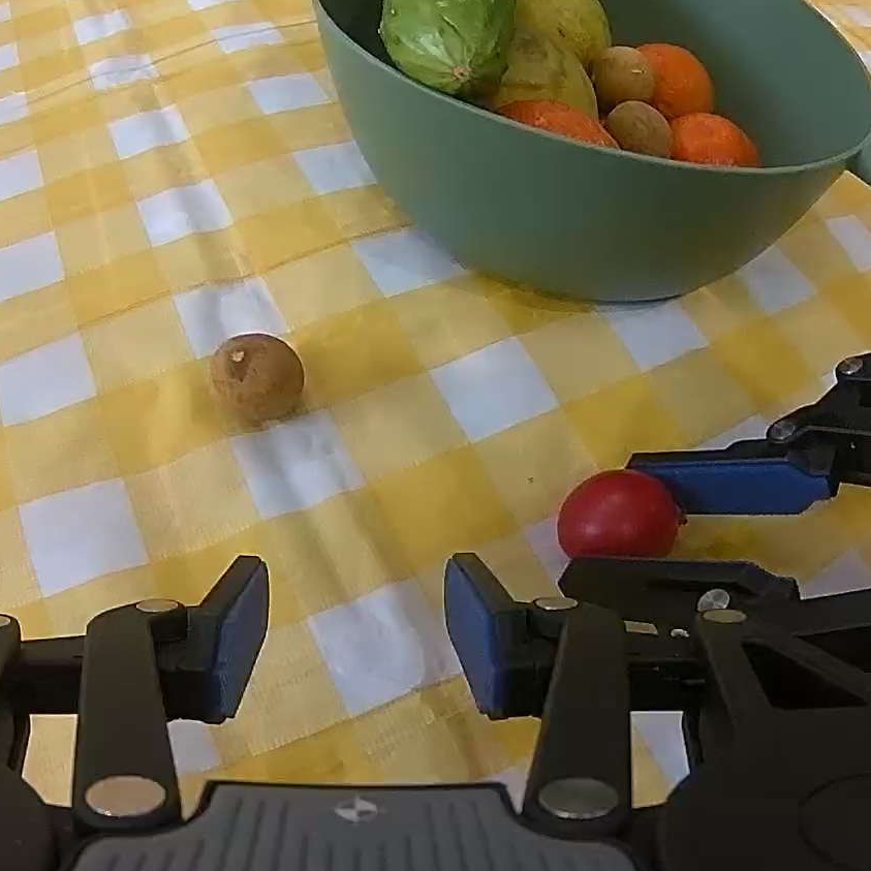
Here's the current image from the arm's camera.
If the small brown fruit located at (x=257, y=378) were picked up and set down at the bowl located at (x=611, y=224), it would have traveled across the image to the right.
In this shot, the vertical image direction of the bowl located at (x=611, y=224) with respect to the small brown fruit located at (x=257, y=378) is up.
